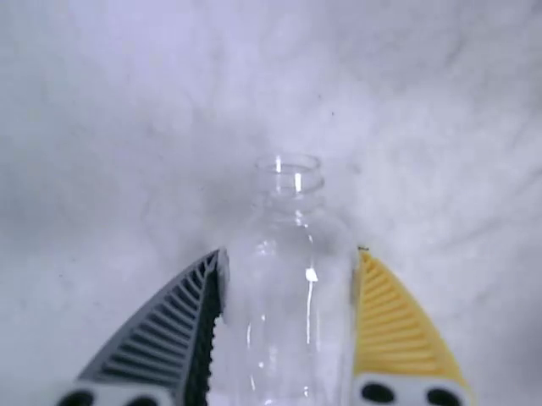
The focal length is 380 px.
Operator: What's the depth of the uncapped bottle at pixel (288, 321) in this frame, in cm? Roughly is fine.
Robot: 14
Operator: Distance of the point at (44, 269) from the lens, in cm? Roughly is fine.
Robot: 14
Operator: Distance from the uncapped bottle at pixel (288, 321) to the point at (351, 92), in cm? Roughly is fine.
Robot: 8
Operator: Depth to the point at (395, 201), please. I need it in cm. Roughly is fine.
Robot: 13
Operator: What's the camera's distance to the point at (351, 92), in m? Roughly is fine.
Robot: 0.12
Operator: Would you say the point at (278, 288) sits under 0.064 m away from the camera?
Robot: No.
